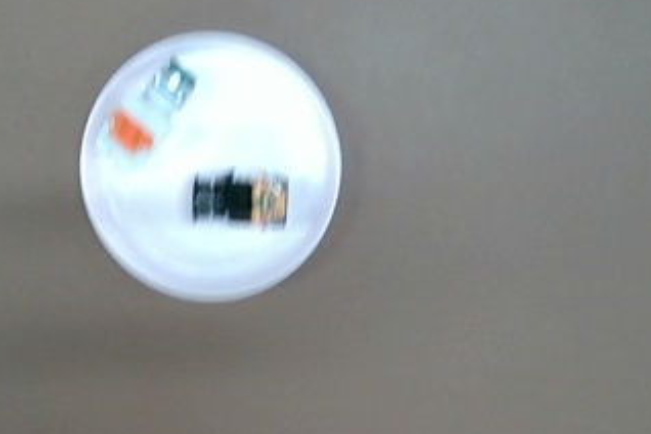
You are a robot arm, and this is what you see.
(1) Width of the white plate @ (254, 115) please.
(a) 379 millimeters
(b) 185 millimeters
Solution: b
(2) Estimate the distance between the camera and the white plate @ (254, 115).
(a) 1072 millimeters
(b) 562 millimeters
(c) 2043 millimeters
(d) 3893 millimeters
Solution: b
